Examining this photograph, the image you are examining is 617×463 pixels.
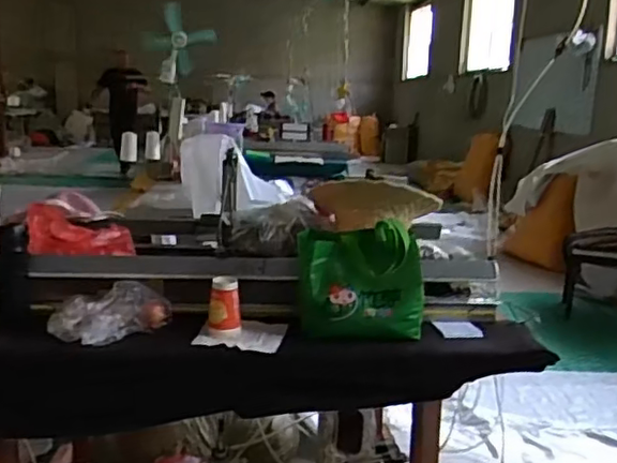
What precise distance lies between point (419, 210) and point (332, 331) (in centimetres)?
38.3

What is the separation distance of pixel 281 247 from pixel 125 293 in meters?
0.340

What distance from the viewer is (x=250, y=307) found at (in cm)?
148.2

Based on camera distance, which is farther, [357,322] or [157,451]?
[157,451]

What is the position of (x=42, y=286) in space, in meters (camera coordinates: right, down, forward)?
(-0.570, 0.118, 1.425)

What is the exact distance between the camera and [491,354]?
1.389 metres

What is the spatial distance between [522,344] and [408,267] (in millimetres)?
337

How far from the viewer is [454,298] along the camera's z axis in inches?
66.91

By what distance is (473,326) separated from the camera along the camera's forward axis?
147.4 cm

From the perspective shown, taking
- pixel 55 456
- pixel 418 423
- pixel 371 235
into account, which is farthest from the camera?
pixel 55 456

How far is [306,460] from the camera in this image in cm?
228.0

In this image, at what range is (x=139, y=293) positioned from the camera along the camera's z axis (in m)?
1.357

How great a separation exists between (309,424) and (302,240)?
1120mm

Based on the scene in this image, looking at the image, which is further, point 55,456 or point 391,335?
point 55,456

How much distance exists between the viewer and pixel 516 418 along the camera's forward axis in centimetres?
268.6

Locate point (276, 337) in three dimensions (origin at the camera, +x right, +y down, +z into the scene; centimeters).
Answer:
(-6.6, 22.2, 140.0)

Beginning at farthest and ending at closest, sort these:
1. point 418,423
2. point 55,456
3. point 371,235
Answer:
point 55,456 > point 418,423 > point 371,235

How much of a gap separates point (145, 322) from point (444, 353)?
2.037 feet

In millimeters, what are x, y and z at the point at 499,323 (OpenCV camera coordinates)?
(448, 215, 1560)

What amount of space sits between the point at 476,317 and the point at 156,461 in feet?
3.880

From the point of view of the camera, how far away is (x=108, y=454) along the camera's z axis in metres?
2.168

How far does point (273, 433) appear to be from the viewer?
2274mm

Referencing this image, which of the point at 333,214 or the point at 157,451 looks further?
the point at 157,451
